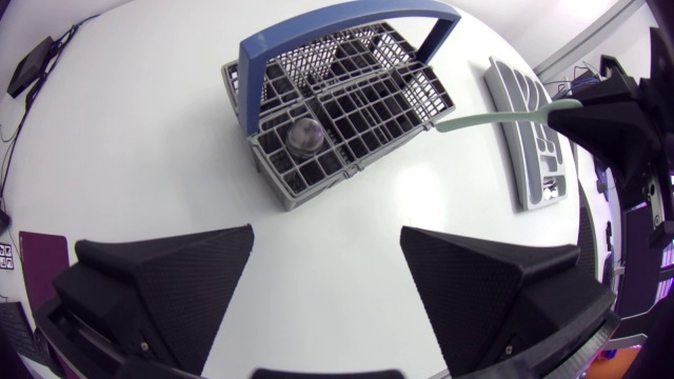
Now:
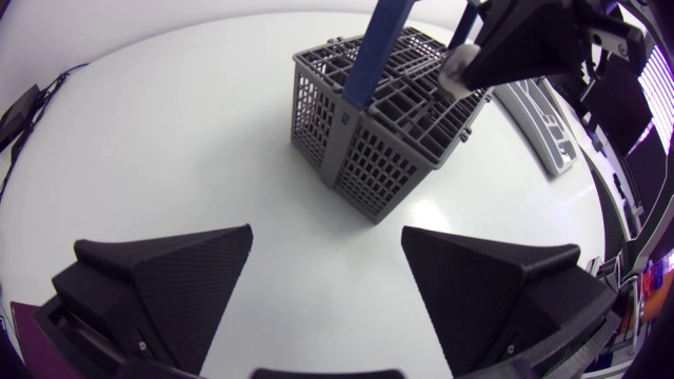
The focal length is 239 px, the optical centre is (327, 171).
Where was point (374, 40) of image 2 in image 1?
[241, 92]
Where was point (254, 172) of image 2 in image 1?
[204, 146]
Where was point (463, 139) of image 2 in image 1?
[346, 176]
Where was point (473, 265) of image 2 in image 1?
on the gripper
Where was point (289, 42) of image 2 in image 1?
[278, 11]
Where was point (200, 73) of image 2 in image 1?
[187, 40]
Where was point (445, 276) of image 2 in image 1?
on the gripper
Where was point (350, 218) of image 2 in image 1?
[267, 200]
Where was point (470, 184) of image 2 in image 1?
[405, 195]
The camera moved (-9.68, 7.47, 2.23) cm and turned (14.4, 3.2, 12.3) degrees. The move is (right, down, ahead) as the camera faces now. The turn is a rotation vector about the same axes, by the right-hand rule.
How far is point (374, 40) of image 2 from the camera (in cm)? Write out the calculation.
Match in image 1: (241, 92)
Lens distortion: too large to triangulate
Depth by eye: about 12.2 cm
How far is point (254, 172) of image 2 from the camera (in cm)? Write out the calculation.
Match in image 1: (204, 146)
Lens distortion: too large to triangulate
Depth by eye: about 25.5 cm
